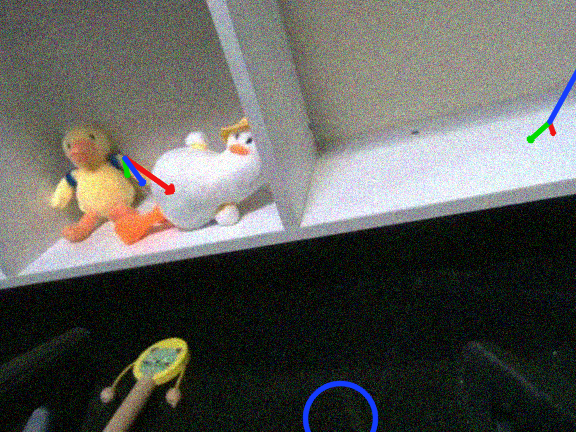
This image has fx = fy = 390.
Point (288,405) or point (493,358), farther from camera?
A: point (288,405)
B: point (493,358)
A
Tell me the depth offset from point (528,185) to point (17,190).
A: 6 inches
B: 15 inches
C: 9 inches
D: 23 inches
A
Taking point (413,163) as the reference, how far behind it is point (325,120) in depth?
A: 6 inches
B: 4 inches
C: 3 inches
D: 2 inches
B
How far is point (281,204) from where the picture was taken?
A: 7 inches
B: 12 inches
B
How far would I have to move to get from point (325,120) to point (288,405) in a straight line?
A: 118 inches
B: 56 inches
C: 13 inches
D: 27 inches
C
